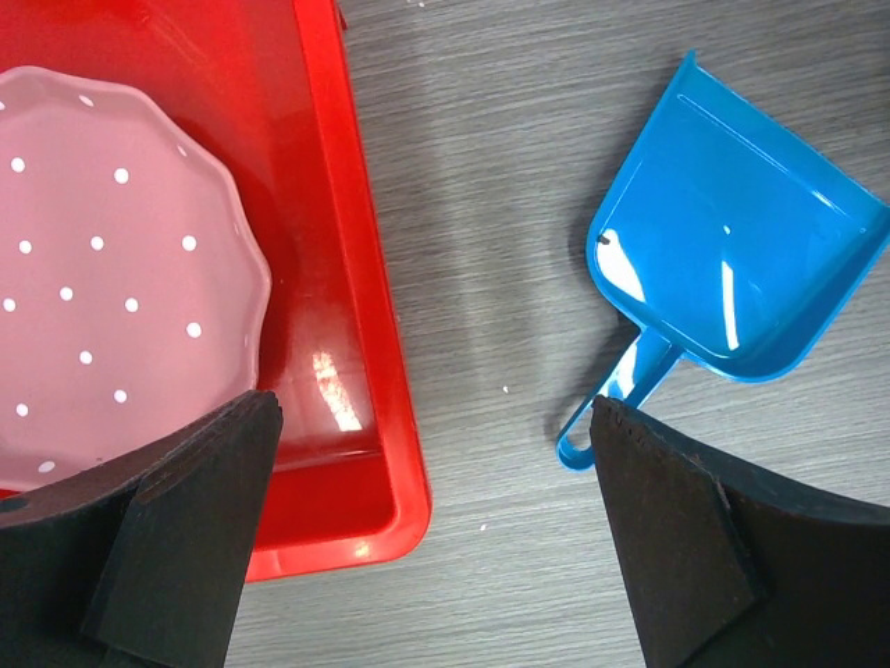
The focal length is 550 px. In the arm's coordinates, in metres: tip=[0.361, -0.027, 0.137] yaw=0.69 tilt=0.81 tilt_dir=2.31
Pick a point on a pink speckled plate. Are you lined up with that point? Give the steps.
Pink speckled plate: at (113, 279)
Going straight down, the gripper lands at: (449, 357)
Offset right in the picture ≈ -0.160 m
Offset up in the picture ≈ 0.039 m
Picture right, in the arm's axes = (cos(yaw), sin(yaw)) = (cos(0.69), sin(0.69)) = (0.771, 0.637)
Picture up, in the arm's axes = (-sin(yaw), cos(yaw)) = (-0.637, 0.771)
Move = offset right × picture right + offset up × picture up = -0.160 × (0.771, 0.637) + 0.039 × (-0.637, 0.771) = (-0.148, -0.072) m
New position = tip + move = (0.361, -0.027) + (-0.148, -0.072) = (0.213, -0.099) m
Distance to move = √((-0.148)² + (-0.072)²) = 0.165 m
Lined up (within 0.02 m)? 0.165 ≥ 0.02, so no
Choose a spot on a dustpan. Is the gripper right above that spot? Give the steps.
Dustpan: at (723, 266)
Going straight down, the gripper lands at: (449, 357)
Offset right in the picture ≈ 0.131 m
Offset up in the picture ≈ 0.044 m
Picture right, in the arm's axes = (cos(yaw), sin(yaw)) = (cos(0.69), sin(0.69)) = (0.771, 0.637)
Picture up, in the arm's axes = (-sin(yaw), cos(yaw)) = (-0.637, 0.771)
Move = offset right × picture right + offset up × picture up = 0.131 × (0.771, 0.637) + 0.044 × (-0.637, 0.771) = (0.073, 0.117) m
New position = tip + move = (0.361, -0.027) + (0.073, 0.117) = (0.434, 0.090) m
Distance to move = √(0.073² + 0.117²) = 0.138 m
Lined up (within 0.02 m)? 0.138 ≥ 0.02, so no
